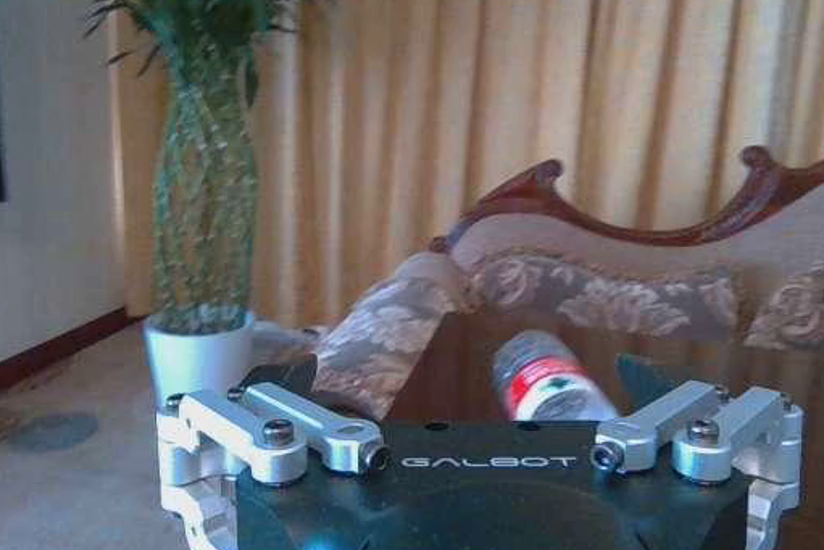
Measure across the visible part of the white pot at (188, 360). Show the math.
Actual size ≈ 29.1 cm
Opposite edges: (150, 362), (250, 358)
Apparent size = √((250 - 150)² + (362 - 358)²) = 100 px
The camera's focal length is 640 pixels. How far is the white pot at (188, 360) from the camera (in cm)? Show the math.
Depth = focal length × actual size / apparent size = 640 × 29.1 / 100 = 186.2 cm
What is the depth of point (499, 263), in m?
1.659
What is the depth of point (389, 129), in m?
2.475
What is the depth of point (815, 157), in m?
2.188
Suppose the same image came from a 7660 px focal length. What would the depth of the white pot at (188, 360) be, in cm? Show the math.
Depth = focal length × actual size / apparent size = 7660 × 29.1 / 100 = 2229.1 cm
